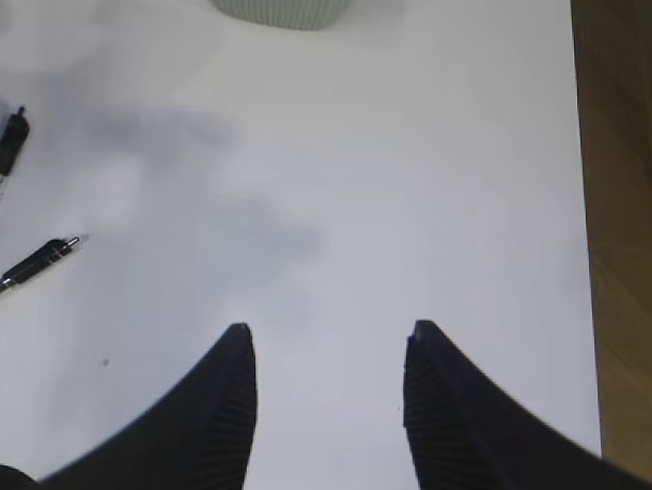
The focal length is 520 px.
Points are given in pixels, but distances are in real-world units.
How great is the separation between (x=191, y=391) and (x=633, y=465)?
1.28 m

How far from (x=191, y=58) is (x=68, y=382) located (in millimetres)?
280

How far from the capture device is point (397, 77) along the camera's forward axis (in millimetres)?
480

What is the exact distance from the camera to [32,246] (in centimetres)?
40.7

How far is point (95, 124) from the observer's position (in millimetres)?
434

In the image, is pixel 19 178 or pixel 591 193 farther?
pixel 591 193

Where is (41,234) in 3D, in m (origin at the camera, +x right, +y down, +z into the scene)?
(-0.219, -0.008, 0.410)

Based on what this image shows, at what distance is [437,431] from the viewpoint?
0.309 feet

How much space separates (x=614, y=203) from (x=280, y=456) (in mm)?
1124

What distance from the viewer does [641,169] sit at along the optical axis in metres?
1.26

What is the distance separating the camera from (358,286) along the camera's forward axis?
43.1cm

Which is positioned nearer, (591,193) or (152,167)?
(152,167)

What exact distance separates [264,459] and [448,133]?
0.31 meters

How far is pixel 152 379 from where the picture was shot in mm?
396

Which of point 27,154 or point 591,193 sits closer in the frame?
point 27,154

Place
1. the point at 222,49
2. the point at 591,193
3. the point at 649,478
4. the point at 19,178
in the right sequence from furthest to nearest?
the point at 591,193, the point at 649,478, the point at 222,49, the point at 19,178

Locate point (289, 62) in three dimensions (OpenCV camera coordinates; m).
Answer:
(-0.033, -0.164, 0.469)

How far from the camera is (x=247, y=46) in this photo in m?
0.47

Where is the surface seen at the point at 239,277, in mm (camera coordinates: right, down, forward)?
(-69, 26, 420)

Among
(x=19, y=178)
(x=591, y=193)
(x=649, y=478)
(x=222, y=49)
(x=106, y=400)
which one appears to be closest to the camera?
(x=106, y=400)

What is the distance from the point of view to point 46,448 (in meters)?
0.38

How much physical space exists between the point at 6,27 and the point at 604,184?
1.22 metres

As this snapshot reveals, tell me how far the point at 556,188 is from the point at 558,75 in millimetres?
117
